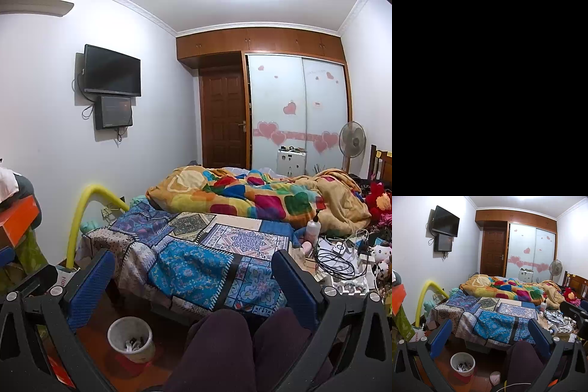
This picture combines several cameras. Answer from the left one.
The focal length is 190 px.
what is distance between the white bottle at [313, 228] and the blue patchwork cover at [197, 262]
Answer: 54.2 cm.
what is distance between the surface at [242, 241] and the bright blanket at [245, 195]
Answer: 35.7 cm.
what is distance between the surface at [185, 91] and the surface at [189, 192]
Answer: 239.2 cm.
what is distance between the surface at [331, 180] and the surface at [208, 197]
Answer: 75.4 cm.
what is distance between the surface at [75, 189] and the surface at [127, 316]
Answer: 97.9 cm.
